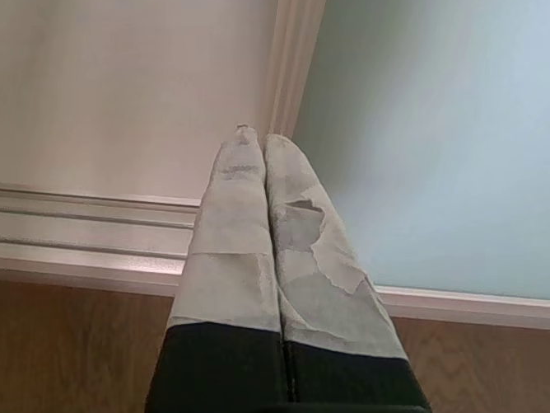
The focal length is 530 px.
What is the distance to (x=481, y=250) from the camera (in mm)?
510

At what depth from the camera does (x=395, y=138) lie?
346 mm

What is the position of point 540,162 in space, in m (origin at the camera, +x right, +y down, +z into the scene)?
(0.177, -0.030, 0.380)

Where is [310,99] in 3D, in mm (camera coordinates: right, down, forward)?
(20, -62, 309)

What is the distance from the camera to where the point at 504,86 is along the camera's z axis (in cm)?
30.4

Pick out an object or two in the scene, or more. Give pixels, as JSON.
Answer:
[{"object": "teal glass door", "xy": [519, 82]}]

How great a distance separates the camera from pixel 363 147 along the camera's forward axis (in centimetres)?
35.6

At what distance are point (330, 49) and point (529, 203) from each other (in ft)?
0.795

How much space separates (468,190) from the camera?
409 mm

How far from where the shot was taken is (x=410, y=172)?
38.5cm

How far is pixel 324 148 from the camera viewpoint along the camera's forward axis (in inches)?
13.96

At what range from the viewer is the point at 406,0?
0.802ft

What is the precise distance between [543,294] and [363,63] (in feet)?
1.438
